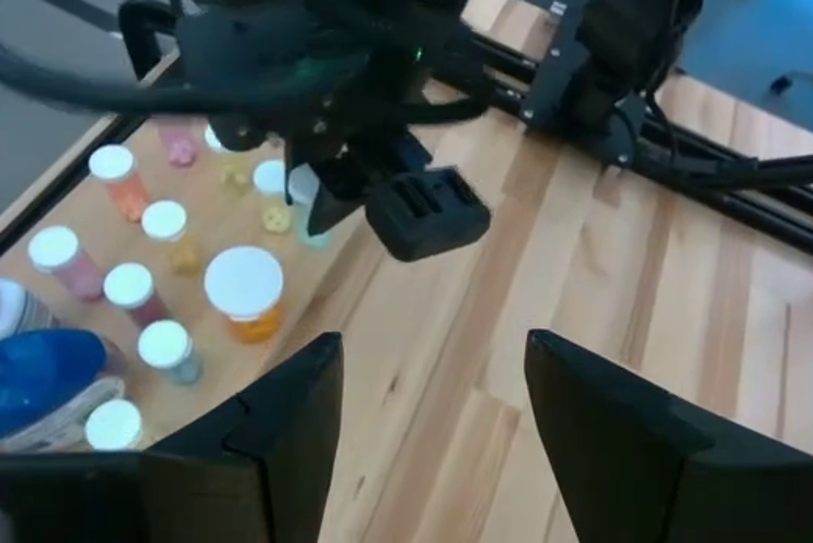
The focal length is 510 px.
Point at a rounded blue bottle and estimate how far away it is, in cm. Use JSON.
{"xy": [30, 385], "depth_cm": 23.8}
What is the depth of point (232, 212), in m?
0.393
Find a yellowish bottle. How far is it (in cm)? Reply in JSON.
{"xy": [166, 216], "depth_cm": 31.6}
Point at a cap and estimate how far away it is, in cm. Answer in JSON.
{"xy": [243, 284], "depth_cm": 29.9}
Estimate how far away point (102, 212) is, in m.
0.376
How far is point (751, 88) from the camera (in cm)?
192.8
